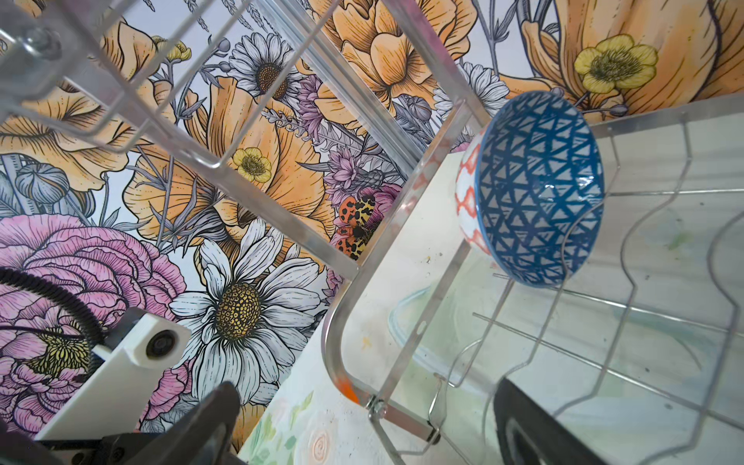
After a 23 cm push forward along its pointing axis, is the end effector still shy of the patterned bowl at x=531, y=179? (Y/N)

N

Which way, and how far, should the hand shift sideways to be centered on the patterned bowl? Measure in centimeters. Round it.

14 right

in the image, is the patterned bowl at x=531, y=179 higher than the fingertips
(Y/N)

Y

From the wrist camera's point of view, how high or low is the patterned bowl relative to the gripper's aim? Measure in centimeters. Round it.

4 up

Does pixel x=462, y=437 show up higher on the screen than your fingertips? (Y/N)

N

